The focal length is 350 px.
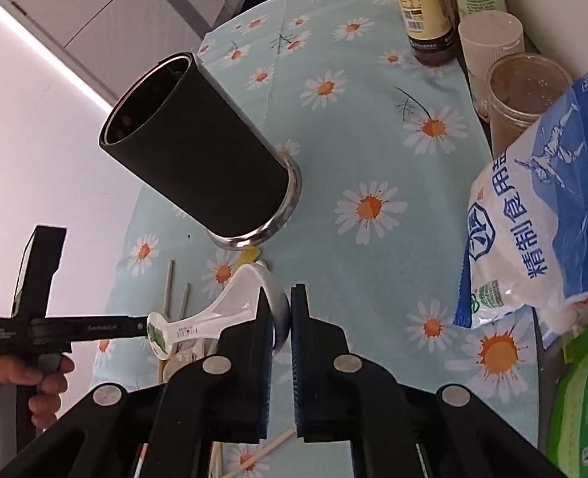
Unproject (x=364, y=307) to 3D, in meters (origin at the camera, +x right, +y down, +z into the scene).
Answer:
(0.054, 0.052, 0.260)

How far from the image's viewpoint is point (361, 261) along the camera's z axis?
0.912 ft

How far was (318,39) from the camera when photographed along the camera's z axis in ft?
1.501

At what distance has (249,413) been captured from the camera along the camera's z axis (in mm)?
66

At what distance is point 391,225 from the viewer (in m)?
0.279

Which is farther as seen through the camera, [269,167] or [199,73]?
[269,167]

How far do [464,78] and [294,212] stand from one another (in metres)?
0.221

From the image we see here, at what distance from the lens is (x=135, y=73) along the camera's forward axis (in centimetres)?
137.4

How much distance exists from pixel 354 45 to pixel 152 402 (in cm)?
46.4

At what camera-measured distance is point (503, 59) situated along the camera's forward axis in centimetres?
18.8

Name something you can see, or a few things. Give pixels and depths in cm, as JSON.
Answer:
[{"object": "white ceramic spoon", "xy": [220, 317], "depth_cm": 17.2}]

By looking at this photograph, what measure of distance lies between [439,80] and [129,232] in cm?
44.4

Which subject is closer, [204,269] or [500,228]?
[500,228]

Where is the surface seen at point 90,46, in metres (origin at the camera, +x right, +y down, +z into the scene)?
(-0.917, -0.852, 1.207)

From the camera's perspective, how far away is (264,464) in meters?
0.236

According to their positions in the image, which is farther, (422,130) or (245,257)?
(245,257)

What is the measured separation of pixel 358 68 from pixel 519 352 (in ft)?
1.153

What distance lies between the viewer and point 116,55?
126.7cm
